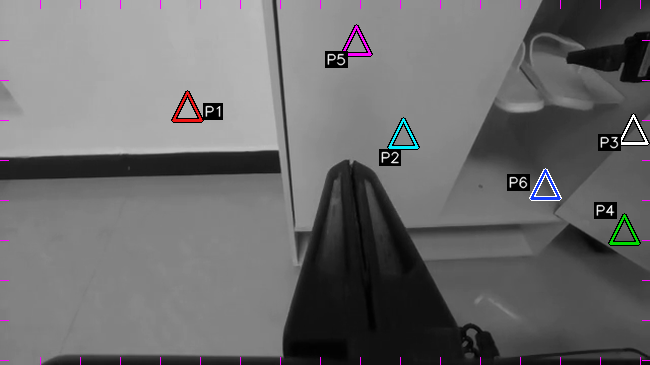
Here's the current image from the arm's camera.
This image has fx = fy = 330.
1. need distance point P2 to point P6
36.5 cm
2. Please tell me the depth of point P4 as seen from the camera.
49.6 cm
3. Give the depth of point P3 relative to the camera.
42.3 cm
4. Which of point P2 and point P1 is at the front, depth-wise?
Point P2
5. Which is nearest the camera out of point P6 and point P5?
Point P5
